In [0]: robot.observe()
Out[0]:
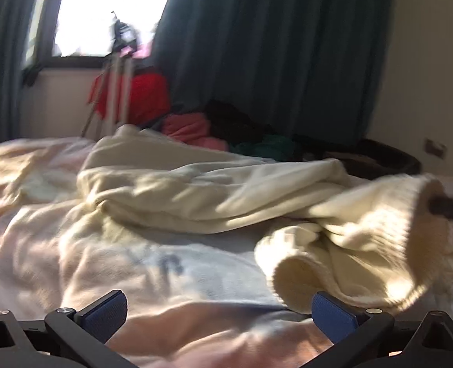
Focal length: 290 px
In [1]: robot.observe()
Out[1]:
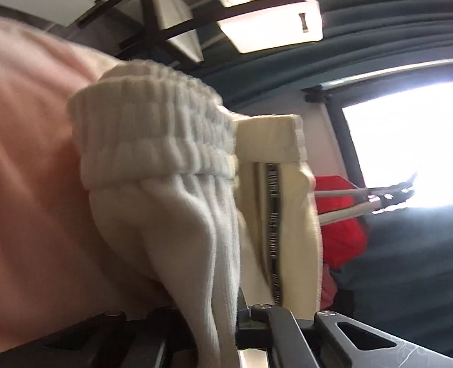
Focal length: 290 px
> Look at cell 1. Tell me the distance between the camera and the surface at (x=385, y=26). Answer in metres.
1.4 m
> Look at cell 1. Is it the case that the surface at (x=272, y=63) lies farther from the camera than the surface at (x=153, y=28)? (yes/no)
yes
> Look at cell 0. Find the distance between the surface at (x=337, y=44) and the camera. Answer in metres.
1.8 m
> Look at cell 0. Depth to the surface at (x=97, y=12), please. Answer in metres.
1.5 m
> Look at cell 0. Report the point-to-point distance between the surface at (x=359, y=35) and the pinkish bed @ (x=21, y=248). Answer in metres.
2.4 m
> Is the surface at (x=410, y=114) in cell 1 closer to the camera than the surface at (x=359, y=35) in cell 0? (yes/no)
yes
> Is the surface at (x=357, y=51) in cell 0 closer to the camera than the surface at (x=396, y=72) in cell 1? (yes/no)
no
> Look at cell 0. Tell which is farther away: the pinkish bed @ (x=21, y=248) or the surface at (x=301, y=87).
the surface at (x=301, y=87)
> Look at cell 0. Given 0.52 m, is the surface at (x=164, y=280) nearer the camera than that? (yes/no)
yes
